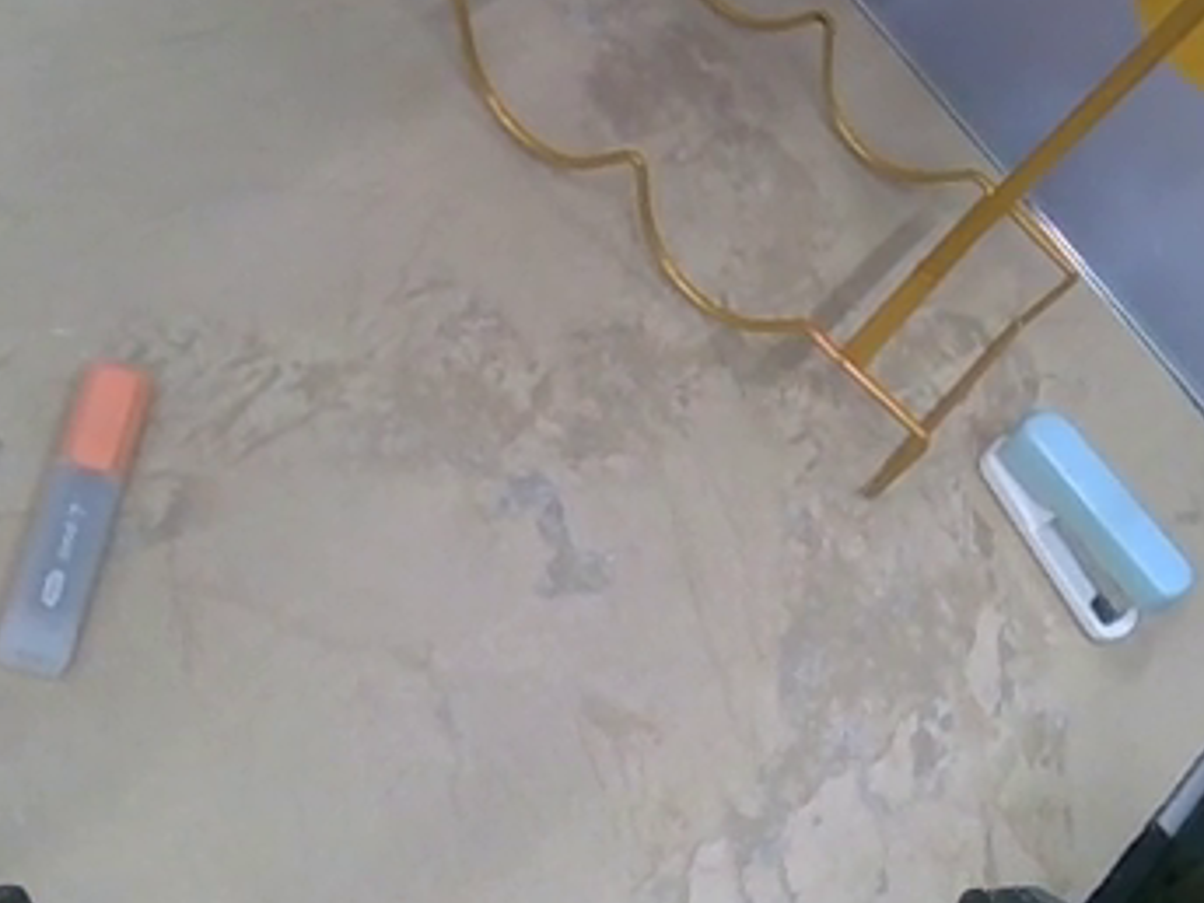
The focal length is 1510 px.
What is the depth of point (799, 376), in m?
0.678
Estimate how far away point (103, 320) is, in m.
0.554
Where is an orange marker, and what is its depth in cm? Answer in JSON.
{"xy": [40, 631], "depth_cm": 50.0}
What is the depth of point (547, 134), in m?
0.665
